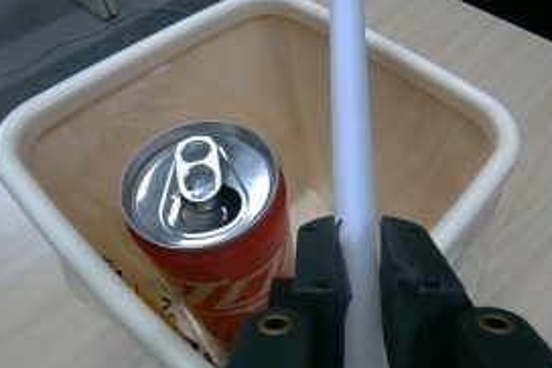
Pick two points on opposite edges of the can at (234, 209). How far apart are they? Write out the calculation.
True span: about 5.2 cm
Edges: (159, 269), (281, 173)
Apparent span = sqrt((281 - 159)^2 + (269 - 173)^2) = 155 px
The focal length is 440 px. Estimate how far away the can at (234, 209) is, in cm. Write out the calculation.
Distance = focal length * true span / apparent span = 440 * 5.2 / 155 = 14.8 cm
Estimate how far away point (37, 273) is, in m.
0.299
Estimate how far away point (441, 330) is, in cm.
7.7
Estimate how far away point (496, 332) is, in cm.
6.9
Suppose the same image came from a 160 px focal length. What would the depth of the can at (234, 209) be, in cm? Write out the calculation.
Distance = focal length * true span / apparent span = 160 * 5.2 / 155 = 5.4 cm
